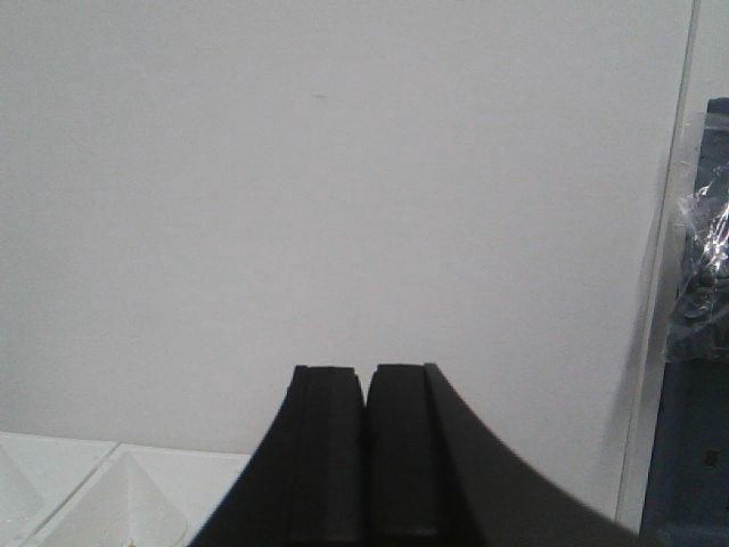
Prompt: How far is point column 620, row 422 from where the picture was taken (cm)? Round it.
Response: 69

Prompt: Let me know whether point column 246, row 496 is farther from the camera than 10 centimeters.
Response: no

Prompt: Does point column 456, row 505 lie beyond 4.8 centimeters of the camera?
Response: yes

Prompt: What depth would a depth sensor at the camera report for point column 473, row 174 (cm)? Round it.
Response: 66

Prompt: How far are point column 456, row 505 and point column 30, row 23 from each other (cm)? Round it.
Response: 77

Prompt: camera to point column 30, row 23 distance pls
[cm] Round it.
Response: 66

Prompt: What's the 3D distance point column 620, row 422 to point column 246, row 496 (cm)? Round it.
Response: 71

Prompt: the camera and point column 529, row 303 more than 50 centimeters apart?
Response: yes

